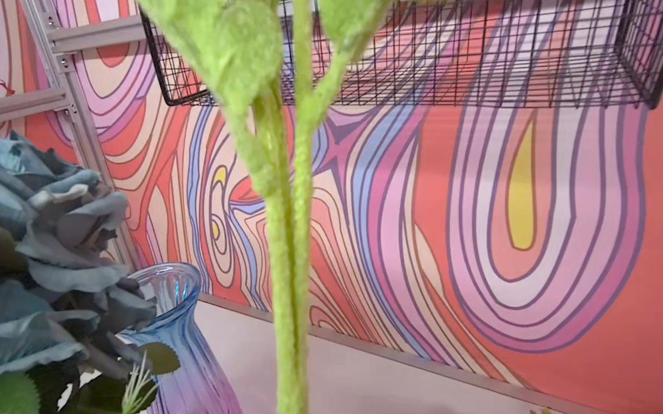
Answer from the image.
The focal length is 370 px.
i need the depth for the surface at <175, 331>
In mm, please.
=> About 333 millimeters.
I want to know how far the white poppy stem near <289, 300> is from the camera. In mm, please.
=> About 79 millimeters.
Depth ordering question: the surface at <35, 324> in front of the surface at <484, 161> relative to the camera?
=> Yes.
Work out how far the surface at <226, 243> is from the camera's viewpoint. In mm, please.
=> About 670 millimeters.
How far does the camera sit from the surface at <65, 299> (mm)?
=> About 143 millimeters.
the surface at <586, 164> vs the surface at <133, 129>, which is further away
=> The surface at <133, 129>.
